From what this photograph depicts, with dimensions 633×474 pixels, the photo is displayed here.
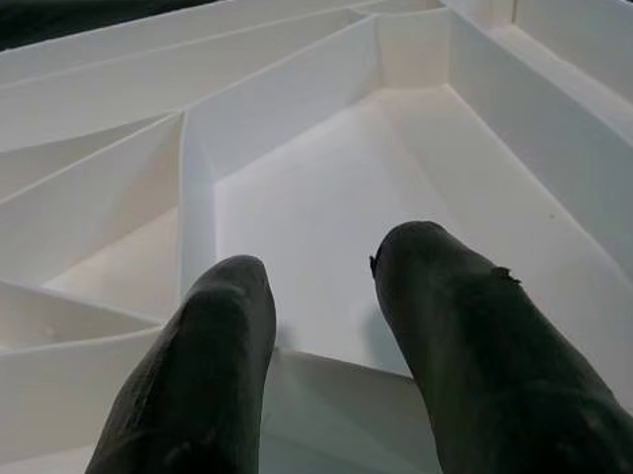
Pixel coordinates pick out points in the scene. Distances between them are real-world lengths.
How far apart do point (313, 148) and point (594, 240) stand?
0.350 feet

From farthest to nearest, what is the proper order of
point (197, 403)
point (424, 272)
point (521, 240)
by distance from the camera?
point (521, 240), point (424, 272), point (197, 403)

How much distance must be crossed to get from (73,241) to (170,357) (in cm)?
13.8

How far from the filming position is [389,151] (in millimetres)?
216

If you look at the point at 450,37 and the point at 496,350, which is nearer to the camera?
the point at 496,350

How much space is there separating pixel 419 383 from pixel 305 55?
0.547 feet

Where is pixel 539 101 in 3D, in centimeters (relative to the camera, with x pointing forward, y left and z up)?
(19.1, -7.8, 4.7)

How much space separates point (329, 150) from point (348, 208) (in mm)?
37

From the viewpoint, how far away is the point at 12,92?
0.25m

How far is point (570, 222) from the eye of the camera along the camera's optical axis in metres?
0.17

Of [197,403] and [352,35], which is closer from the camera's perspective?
[197,403]

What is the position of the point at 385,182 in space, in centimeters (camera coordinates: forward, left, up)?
(20.2, -2.6, 2.0)

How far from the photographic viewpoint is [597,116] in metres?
0.16

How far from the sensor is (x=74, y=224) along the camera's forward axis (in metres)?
0.18

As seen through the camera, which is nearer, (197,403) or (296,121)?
(197,403)

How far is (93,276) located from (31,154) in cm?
5.6

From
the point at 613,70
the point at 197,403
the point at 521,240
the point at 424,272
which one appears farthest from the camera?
the point at 613,70

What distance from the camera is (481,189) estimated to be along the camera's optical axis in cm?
19.1

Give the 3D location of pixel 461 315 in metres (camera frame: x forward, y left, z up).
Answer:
(0.071, -0.019, -0.010)

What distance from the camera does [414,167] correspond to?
206 millimetres

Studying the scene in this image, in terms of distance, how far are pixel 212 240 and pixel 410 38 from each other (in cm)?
13.2

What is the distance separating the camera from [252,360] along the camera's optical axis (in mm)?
73

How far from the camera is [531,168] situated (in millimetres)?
195
